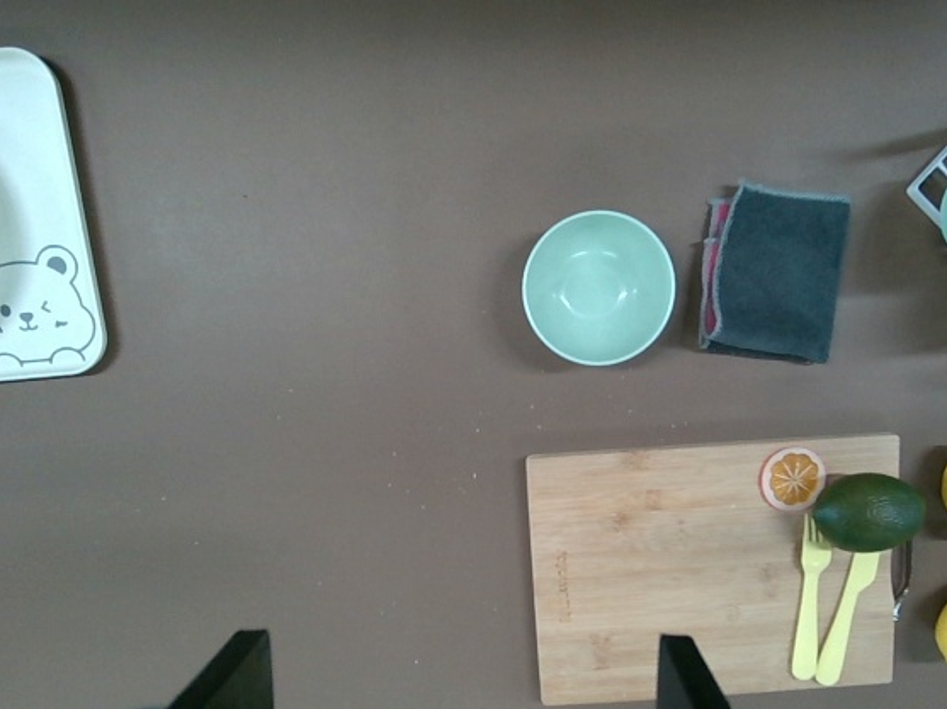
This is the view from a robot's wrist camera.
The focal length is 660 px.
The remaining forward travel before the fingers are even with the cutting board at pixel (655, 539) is 16.2 in.
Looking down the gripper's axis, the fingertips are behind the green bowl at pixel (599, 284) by 15.9 in.
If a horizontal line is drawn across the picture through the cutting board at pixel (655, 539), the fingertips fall below it.
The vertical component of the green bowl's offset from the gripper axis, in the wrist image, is 4.7 in up.
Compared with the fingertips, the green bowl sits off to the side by 3.4 in to the right.
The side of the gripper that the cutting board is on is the right.
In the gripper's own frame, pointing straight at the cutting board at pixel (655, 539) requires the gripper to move down.
